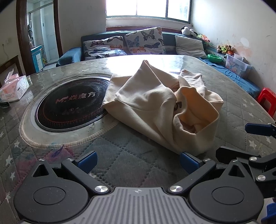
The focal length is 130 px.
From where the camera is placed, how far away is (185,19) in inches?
86.66

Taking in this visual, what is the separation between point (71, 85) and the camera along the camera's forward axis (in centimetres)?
35.5

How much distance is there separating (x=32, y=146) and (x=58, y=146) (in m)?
0.069

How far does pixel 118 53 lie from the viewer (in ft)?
5.088

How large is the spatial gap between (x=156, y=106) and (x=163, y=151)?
0.075 metres

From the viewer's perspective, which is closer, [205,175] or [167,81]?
[205,175]

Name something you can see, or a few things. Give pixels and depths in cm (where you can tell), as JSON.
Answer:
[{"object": "tissue box", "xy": [13, 87]}, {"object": "quilted table cover", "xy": [120, 155], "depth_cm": 17.7}, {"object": "cream sweatshirt", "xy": [155, 106], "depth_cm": 21.1}, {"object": "red stool", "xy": [267, 100]}, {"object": "round black cooktop", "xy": [69, 101], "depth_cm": 29.0}]

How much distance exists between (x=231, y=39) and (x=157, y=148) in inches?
100.26

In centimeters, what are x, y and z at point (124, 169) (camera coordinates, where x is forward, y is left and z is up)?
(16.0, 1.7, -6.4)

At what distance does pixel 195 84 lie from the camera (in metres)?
0.338

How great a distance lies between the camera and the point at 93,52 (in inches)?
58.98

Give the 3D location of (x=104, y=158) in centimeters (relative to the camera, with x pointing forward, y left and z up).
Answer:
(17.2, 4.6, -5.3)

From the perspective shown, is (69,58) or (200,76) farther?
(69,58)

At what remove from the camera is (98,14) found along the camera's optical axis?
1395 mm

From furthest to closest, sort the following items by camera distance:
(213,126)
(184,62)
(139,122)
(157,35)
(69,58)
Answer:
(157,35), (69,58), (184,62), (139,122), (213,126)

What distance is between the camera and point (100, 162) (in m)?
0.168

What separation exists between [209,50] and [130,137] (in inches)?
102.42

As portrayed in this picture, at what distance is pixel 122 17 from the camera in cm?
192.8
